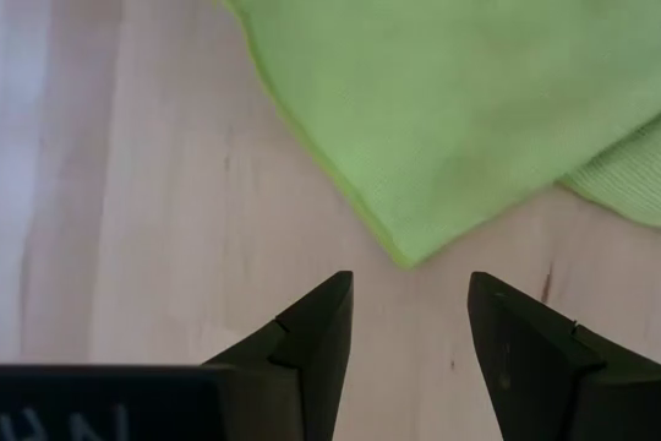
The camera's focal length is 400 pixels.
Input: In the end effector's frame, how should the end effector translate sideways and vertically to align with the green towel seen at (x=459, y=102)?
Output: 28 millimeters right, 46 millimeters up
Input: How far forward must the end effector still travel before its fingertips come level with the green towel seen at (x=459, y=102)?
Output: 95 millimeters
